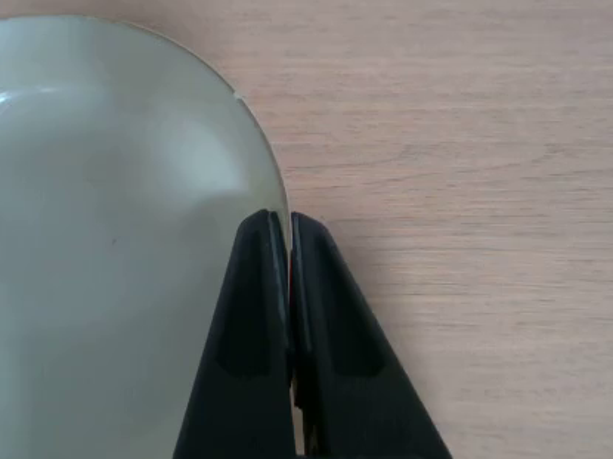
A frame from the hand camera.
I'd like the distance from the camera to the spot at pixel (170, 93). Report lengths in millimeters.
138 millimeters

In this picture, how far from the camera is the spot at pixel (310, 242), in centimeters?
10.3 centimeters

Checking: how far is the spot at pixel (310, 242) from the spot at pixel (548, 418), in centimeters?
7.3 centimeters

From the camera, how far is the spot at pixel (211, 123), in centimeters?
13.7 centimeters

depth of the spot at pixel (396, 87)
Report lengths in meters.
0.152 meters

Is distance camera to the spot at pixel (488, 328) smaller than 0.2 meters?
Yes

